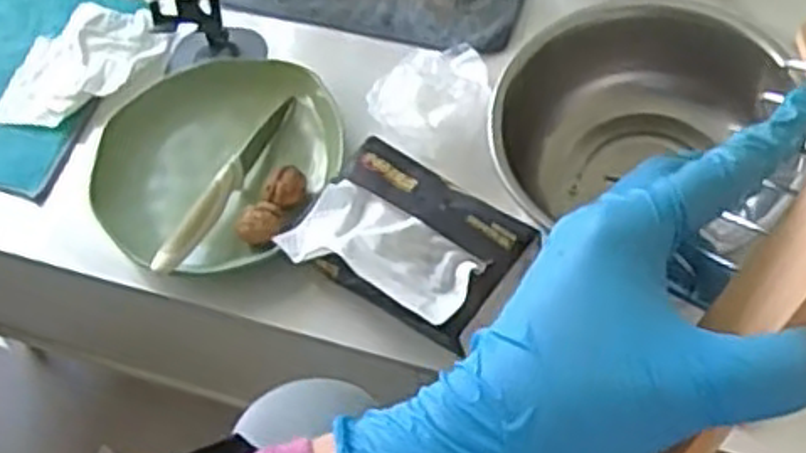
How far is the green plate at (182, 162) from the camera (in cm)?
77.5
